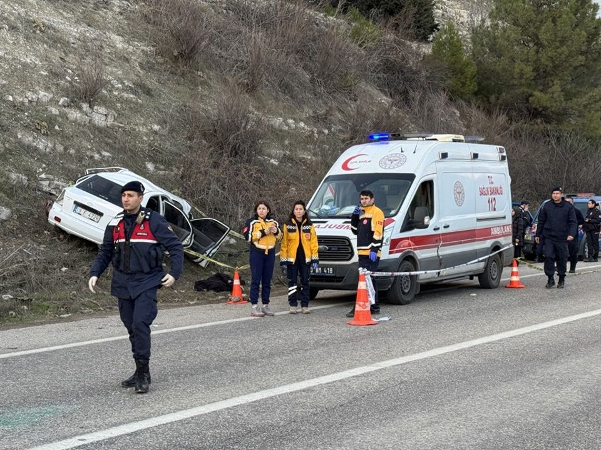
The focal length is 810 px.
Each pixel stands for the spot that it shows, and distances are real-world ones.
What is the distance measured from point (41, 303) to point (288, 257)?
4.10 meters

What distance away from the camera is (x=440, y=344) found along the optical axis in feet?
31.1

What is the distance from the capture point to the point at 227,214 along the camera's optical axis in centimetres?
2015

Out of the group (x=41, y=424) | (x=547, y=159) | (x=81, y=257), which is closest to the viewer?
(x=41, y=424)

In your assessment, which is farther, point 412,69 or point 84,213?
point 412,69

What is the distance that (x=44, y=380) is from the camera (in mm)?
7472

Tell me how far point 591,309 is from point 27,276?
365 inches

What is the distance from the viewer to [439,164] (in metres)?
14.0

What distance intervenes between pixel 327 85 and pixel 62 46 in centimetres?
1083

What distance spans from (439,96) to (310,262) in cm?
2460

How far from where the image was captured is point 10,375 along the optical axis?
25.4ft

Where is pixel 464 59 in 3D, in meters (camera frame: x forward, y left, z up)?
(37.99, -7.70, 7.82)

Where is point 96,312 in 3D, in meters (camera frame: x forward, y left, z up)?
(12.85, 3.27, -1.41)

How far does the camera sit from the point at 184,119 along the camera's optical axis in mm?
23108

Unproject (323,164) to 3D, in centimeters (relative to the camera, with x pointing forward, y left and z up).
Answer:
(2498, -71, 189)

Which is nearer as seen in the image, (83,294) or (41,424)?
(41,424)

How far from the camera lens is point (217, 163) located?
21604 millimetres

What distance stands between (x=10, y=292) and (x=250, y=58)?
16.4 meters

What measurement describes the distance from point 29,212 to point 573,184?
83.9 feet

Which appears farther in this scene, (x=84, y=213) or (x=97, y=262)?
(x=84, y=213)

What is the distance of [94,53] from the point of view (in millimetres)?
24033

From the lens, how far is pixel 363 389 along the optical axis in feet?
23.6

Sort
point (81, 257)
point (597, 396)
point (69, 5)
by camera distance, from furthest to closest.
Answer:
1. point (69, 5)
2. point (81, 257)
3. point (597, 396)
